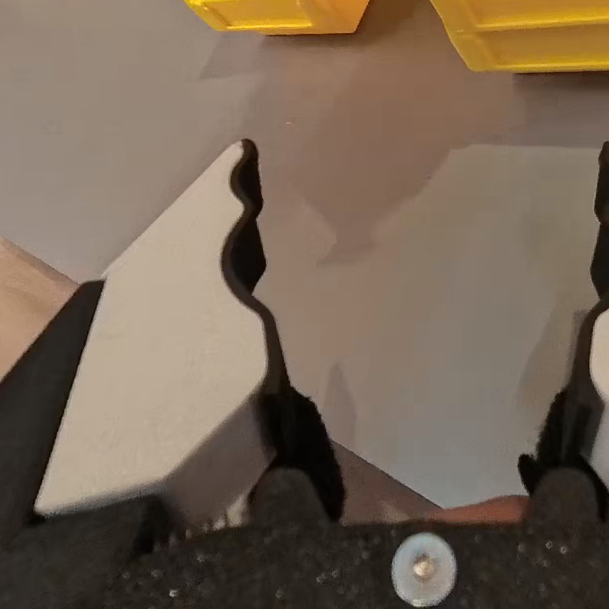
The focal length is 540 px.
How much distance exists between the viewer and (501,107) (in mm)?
236

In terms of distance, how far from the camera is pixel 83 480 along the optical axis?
73 millimetres

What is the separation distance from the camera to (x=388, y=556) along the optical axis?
56mm

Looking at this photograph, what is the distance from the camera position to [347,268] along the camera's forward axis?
0.26 metres

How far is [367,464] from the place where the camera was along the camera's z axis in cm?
23.7

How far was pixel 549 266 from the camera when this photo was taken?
0.20 meters

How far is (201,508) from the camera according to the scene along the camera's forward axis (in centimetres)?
7.6

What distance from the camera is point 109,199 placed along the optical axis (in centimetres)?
39.3

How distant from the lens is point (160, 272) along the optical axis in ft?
0.32
